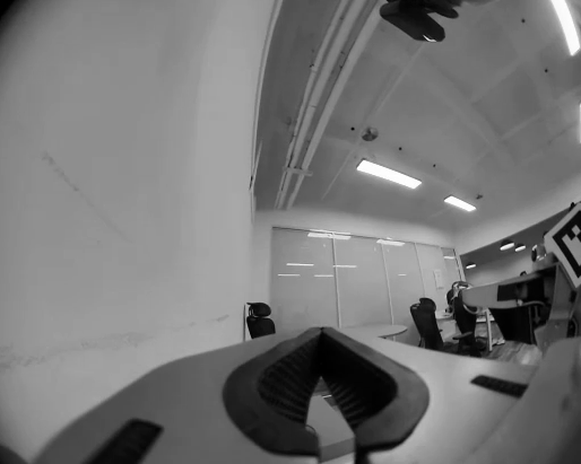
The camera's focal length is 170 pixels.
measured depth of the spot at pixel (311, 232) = 275 centimeters
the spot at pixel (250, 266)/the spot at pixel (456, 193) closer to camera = the spot at pixel (250, 266)
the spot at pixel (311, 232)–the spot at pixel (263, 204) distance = 88 centimeters
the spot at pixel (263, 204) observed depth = 277 centimeters
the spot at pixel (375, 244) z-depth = 290 centimeters
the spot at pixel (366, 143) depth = 248 centimeters
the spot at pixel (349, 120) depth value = 220 centimeters
